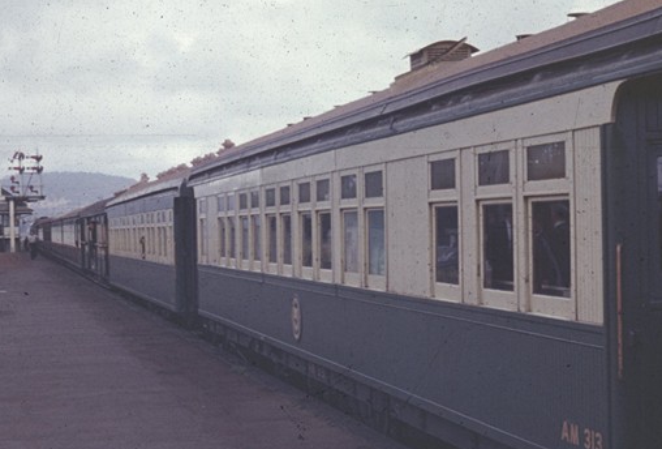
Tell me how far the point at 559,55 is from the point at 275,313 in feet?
24.7

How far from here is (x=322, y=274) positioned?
10993 millimetres

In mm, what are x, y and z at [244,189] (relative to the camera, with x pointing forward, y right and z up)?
(14813, -1171, 466)

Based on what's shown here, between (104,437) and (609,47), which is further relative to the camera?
(104,437)

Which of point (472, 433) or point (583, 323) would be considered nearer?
point (583, 323)

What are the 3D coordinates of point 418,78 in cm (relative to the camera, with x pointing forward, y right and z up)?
(1033, 83, 137)

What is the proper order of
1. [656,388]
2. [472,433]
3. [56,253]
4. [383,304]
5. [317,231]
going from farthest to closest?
1. [56,253]
2. [317,231]
3. [383,304]
4. [472,433]
5. [656,388]

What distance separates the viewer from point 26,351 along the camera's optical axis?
1702 centimetres

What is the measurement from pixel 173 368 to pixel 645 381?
999 cm

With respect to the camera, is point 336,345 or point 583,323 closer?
point 583,323

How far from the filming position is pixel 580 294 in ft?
19.3

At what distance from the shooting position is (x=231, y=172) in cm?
1575

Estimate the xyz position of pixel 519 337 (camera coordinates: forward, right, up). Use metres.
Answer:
(6.61, 1.14, -0.68)

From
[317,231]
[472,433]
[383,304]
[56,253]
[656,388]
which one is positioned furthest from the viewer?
[56,253]

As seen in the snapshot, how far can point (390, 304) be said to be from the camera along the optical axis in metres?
8.95

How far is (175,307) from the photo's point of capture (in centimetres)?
2086

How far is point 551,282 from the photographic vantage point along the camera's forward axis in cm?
627

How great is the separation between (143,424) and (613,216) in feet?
19.9

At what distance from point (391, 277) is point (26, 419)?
422cm

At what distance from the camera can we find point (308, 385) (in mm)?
12399

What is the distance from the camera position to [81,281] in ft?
144

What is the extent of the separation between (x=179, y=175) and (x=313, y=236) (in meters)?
10.8

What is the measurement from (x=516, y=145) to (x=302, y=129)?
5.27 meters
